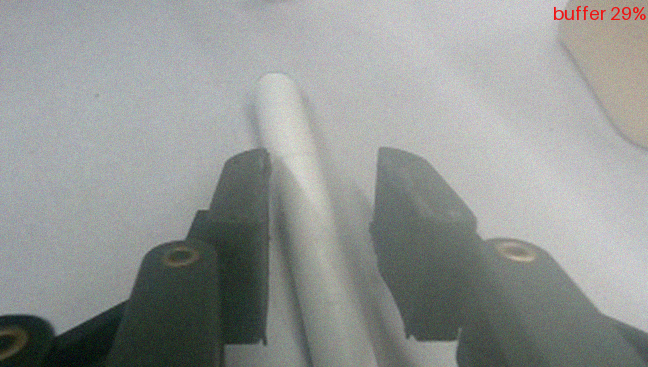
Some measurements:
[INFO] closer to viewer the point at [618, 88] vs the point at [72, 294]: the point at [72, 294]
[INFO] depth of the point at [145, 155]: 11.5 centimeters
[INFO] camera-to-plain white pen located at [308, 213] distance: 10.6 centimeters
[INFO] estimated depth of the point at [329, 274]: 9.9 centimeters
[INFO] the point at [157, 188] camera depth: 11.1 centimeters
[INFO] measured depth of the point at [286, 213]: 10.7 centimeters
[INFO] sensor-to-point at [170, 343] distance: 5.1 centimeters
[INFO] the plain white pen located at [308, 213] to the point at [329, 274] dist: 1.6 centimeters
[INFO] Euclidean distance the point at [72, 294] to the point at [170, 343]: 6.0 centimeters
